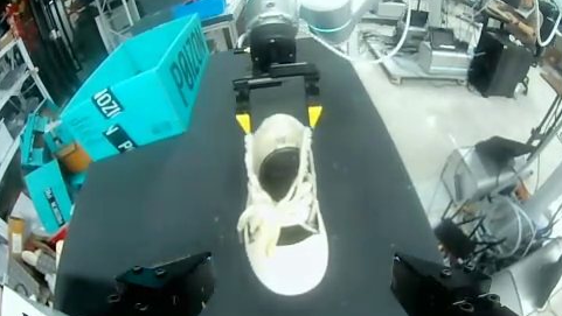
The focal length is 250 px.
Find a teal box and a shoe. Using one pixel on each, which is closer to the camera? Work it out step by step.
Teal box: at (137, 99), depth ≈ 37.0 cm
Shoe: at (279, 226), depth ≈ 25.1 cm
Depths: 25.1 < 37.0
Answer: shoe
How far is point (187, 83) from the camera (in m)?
0.489
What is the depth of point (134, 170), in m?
0.414
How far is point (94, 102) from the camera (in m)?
0.337
